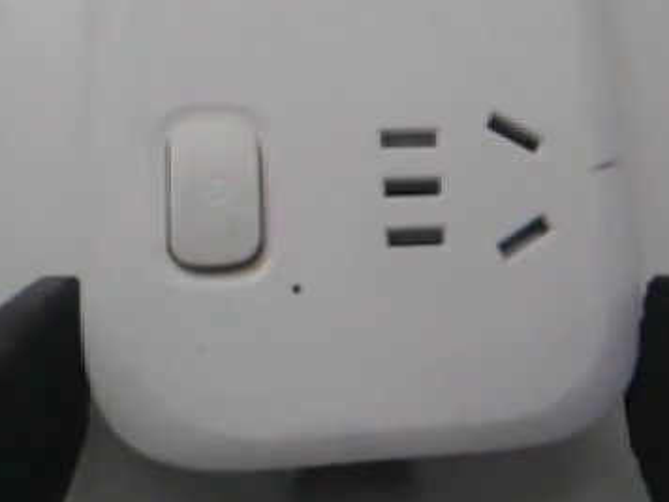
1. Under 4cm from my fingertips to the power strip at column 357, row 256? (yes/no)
yes
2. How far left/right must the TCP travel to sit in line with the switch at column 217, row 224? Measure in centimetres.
1.9cm to the left
